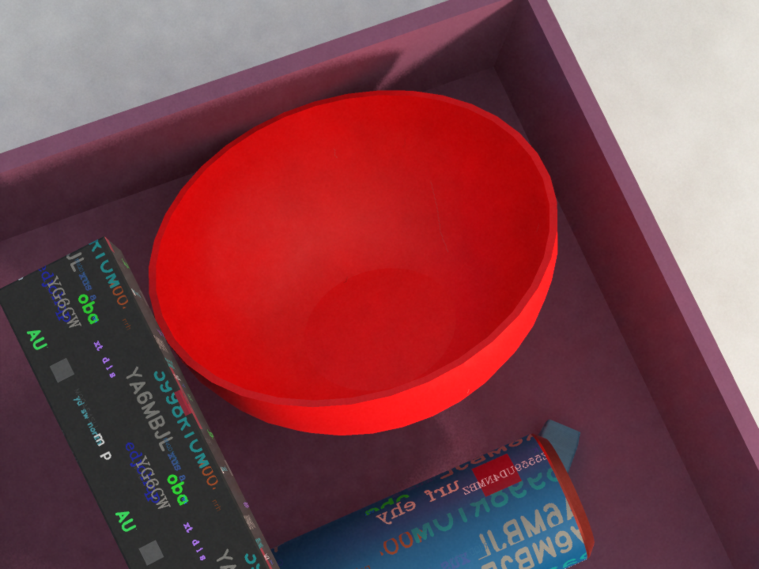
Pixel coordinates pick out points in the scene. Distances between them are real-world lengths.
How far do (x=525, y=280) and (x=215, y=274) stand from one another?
131mm

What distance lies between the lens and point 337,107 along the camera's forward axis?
2.132ft

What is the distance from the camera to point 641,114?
709 mm

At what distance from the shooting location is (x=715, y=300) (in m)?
0.69

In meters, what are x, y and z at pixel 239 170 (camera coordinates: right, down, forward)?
(-0.059, -0.049, 0.651)

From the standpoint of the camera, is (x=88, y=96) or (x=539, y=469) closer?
(x=539, y=469)

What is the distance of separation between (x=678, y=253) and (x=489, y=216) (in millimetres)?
103

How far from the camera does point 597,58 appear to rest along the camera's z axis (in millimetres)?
715

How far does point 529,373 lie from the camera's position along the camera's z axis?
0.66 metres

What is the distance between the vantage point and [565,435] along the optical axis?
646 mm

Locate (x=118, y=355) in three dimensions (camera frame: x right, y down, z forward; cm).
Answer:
(-9.3, 2.5, 54.3)

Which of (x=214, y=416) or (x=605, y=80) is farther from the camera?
(x=605, y=80)

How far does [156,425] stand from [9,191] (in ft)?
0.43

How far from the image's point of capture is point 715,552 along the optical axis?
64.8 centimetres

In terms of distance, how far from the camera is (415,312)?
2.103 feet

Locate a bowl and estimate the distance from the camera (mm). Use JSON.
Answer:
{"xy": [356, 261], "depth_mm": 665}

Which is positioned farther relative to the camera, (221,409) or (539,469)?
(221,409)

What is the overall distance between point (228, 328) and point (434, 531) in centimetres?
12.8
